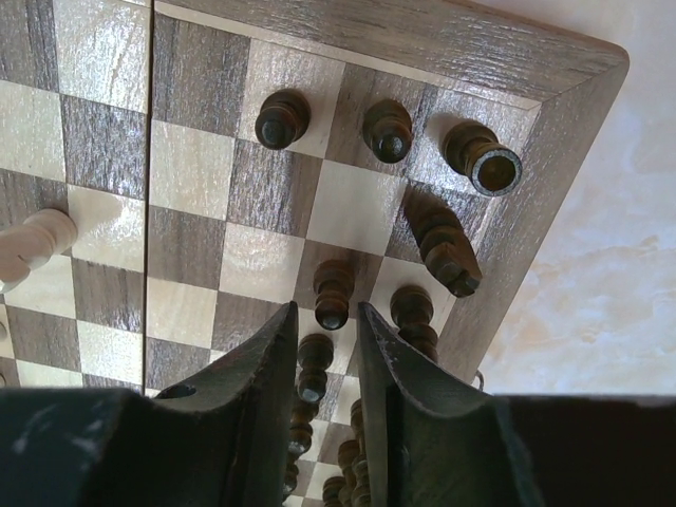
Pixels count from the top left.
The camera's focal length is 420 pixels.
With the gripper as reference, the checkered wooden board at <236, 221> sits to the left.
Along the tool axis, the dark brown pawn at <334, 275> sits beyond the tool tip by 1.3 cm.
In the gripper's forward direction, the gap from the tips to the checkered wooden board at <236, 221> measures 2.6 cm.
